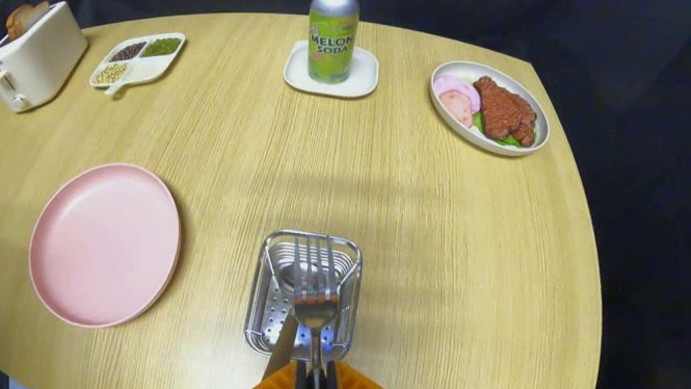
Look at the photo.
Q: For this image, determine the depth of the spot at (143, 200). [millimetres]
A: Depth: 328 mm.
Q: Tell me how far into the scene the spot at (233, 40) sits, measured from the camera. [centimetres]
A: Depth: 51.3 cm.
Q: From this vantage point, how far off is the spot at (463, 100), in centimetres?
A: Close to 45.1 cm.
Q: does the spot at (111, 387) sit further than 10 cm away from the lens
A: Yes.
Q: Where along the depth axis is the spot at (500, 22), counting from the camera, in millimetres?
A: 598 mm or so.
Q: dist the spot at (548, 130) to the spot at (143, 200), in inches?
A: They're about 21.0 in apart.
